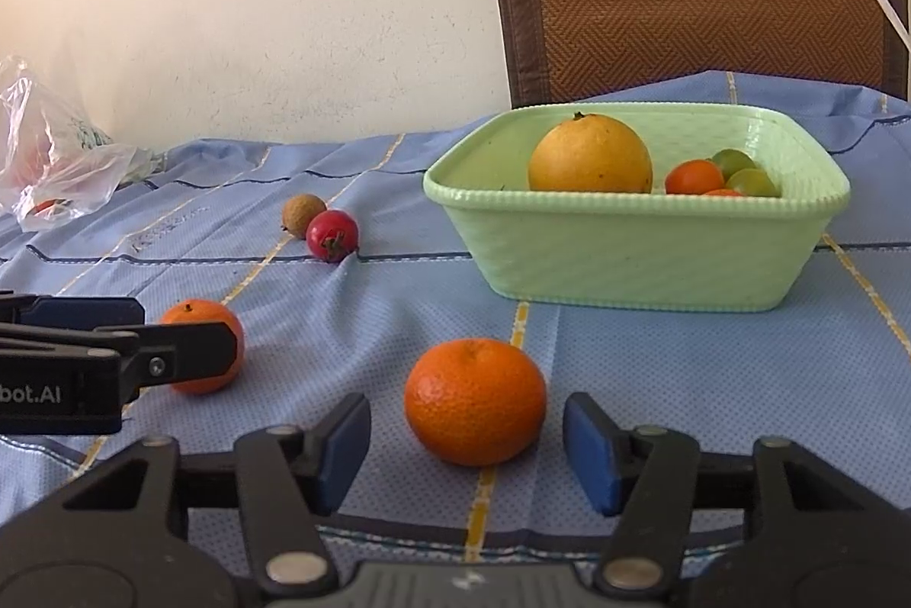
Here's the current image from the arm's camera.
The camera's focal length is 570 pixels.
<question>If a robot mixed up left and right and fetched what it thought was the right one of the red fruit at (x=331, y=237) and the big yellow-orange fruit at (x=601, y=154) in this image, which would it bring, the red fruit at (x=331, y=237) or the big yellow-orange fruit at (x=601, y=154)?</question>
<answer>The red fruit.</answer>
<question>If the robot clears objects from right to left in the image, which does it pick first, the big yellow-orange fruit at (x=601, y=154) or the red fruit at (x=331, y=237)?</question>
<answer>The big yellow-orange fruit.</answer>
